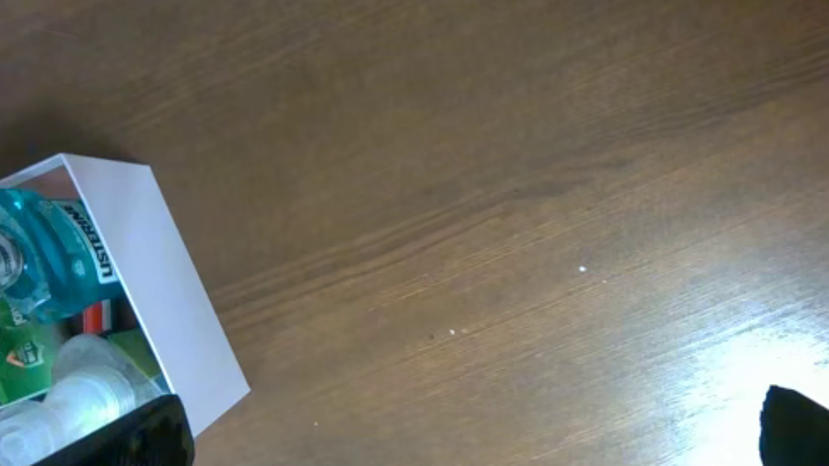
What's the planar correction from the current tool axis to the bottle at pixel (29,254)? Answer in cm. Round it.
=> 22 cm to the left, 6 cm down
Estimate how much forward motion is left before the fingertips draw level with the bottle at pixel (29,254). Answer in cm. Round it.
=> 18 cm
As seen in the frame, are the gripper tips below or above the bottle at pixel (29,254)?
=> below
